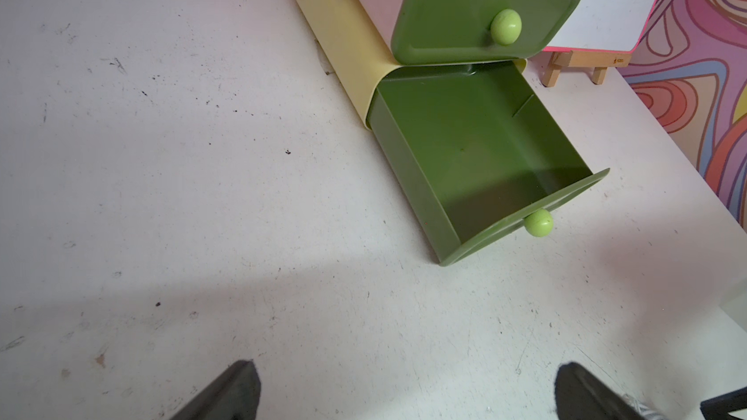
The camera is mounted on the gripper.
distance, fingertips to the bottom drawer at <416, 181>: 0.150 m
